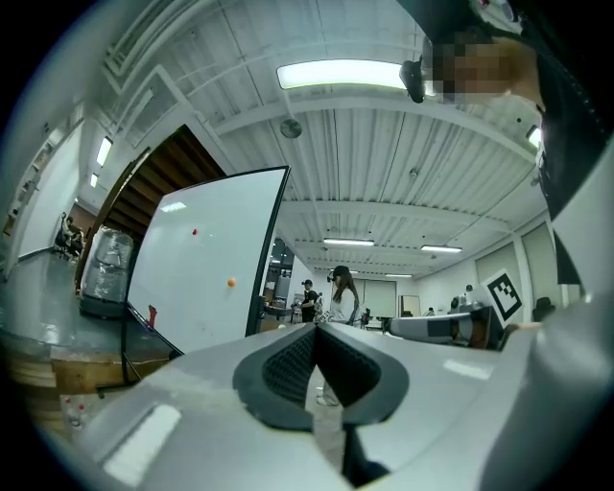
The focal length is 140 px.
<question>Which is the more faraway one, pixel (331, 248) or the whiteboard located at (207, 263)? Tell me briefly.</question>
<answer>Pixel (331, 248) sits farther back.</answer>
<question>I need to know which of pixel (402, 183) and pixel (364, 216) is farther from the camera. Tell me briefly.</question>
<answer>Pixel (364, 216).</answer>
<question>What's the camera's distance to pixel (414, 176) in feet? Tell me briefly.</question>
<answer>5.5 ft, roughly.</answer>
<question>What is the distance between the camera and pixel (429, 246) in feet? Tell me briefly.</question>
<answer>Pixel (429, 246) sits about 9.0 ft away.</answer>
